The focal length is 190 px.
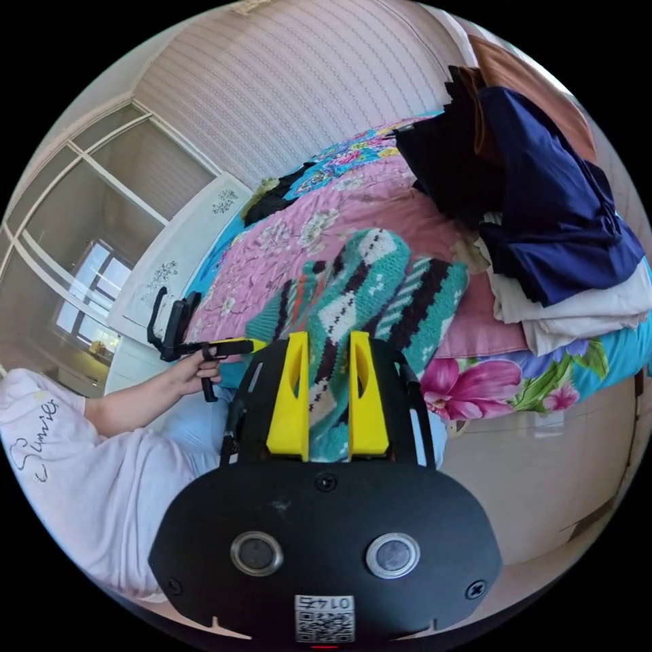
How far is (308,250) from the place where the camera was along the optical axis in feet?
1.70

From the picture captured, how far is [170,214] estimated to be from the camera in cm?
120.4

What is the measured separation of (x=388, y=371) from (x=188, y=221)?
1937 mm

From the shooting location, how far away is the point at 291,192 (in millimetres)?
998

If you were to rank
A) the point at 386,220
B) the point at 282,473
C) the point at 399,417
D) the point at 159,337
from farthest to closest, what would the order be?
the point at 159,337 → the point at 386,220 → the point at 399,417 → the point at 282,473

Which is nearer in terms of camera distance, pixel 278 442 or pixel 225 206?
pixel 278 442

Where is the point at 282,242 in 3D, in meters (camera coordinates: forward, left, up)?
(0.659, 0.154, 0.333)

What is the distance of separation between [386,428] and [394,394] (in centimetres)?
1.7

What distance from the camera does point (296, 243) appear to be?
59.6 centimetres

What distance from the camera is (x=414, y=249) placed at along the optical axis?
0.32 m

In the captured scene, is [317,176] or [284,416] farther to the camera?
[317,176]

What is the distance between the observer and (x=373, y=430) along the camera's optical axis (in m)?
0.06

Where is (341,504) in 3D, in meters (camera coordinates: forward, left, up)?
(0.038, -0.005, -0.045)

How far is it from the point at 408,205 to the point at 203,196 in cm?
191.4

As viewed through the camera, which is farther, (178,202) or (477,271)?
(178,202)

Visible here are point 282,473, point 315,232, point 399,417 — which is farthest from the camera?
point 315,232

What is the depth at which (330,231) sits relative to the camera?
0.50 metres

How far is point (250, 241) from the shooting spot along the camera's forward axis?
85.8 cm

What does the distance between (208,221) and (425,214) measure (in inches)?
71.41

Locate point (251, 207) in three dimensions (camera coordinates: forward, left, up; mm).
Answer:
(1154, 525, 901)

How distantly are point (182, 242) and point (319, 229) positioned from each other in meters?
1.39

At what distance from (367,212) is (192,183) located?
2123mm

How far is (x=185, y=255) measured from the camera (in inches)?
48.82
